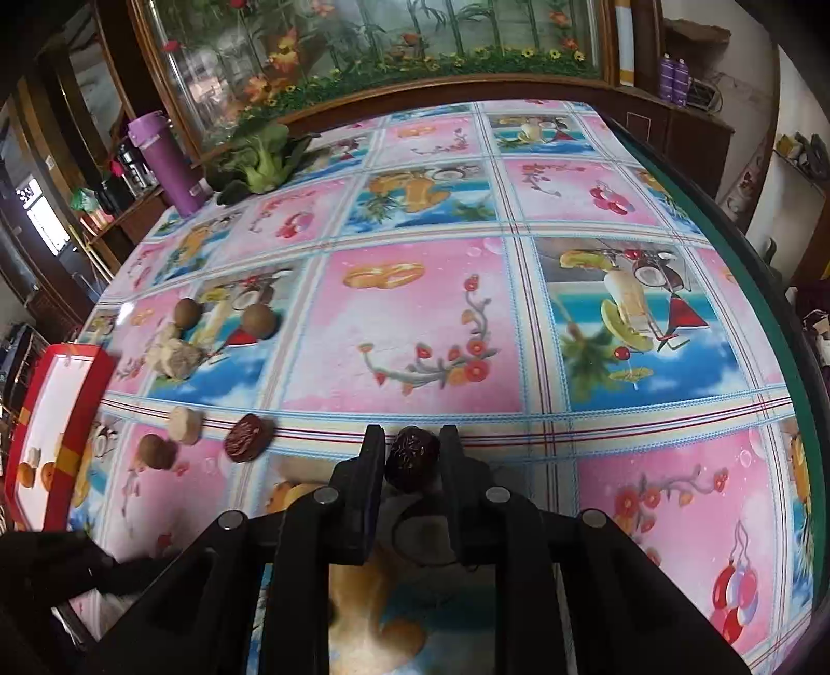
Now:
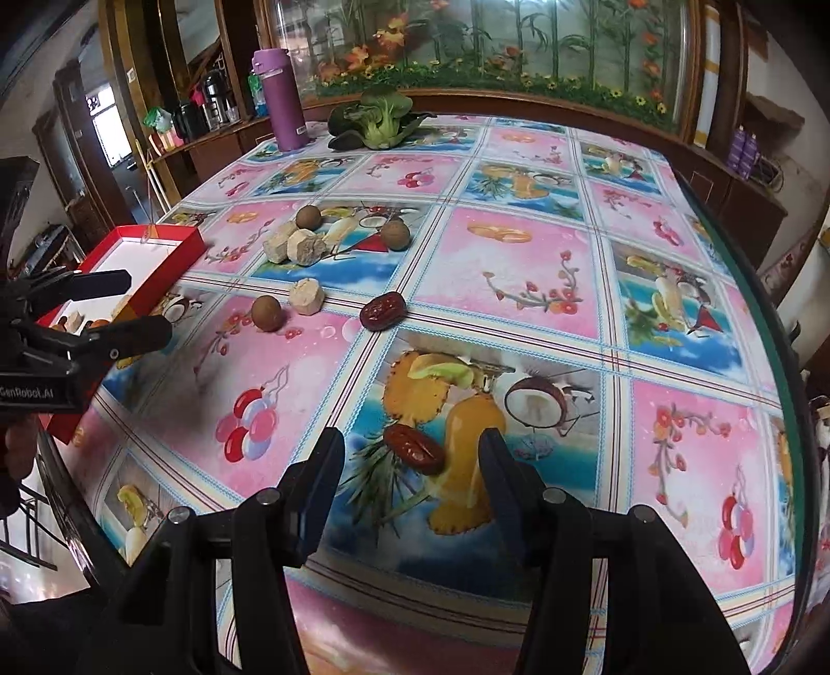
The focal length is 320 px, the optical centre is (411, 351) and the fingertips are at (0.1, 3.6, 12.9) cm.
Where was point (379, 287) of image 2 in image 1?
[249, 397]
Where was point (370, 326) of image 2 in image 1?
[236, 458]
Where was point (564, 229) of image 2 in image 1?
[469, 242]
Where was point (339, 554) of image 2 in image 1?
out of view
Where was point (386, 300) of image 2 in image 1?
[244, 425]
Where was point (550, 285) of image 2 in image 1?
[450, 340]
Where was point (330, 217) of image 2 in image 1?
[208, 304]
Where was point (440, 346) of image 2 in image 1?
[311, 472]
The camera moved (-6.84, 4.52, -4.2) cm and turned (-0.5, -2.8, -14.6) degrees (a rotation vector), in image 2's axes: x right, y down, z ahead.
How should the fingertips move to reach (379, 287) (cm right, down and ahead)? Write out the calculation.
Same point in image 1: (249, 397)
Lens distortion: too large to triangulate
Depth ≈ 21.5 cm
Right of the camera = (x - centre x) · depth / focal length = (379 - 411) · 21.5 / 320 = -2.1 cm
Down from the camera = (y - centre y) · depth / focal length = (287 - 351) · 21.5 / 320 = -4.3 cm
From the fingertips = (right, down, depth) - fingertips = (-2.1, -4.3, 21.5) - (0.1, 3.6, 12.9) = (-2.2, -7.9, 8.6) cm
Between the fingers? no
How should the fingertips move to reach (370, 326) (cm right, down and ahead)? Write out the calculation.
Same point in image 1: (236, 458)
Lens distortion: too large to triangulate
Depth ≈ 18.3 cm
Right of the camera = (x - centre x) · depth / focal length = (370 - 411) · 18.3 / 320 = -2.3 cm
Down from the camera = (y - centre y) · depth / focal length = (326 - 351) · 18.3 / 320 = -1.4 cm
From the fingertips = (right, down, depth) - fingertips = (-2.3, -1.4, 18.3) - (0.1, 3.6, 12.9) = (-2.4, -5.0, 5.4) cm
Between the fingers? no
